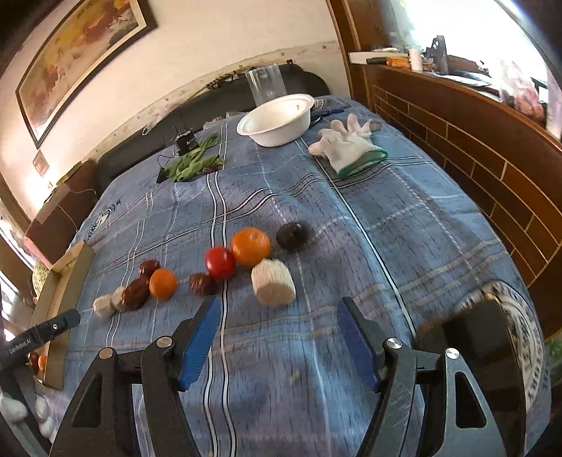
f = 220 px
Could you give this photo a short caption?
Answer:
Colorful produce scattered on a blue patterned cloth
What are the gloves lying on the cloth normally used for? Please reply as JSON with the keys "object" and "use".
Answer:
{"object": "gloves", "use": "protecting the hands while working"}
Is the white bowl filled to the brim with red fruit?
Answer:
No, it isn't.
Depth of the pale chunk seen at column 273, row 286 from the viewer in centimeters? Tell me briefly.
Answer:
About 15.0 cm.
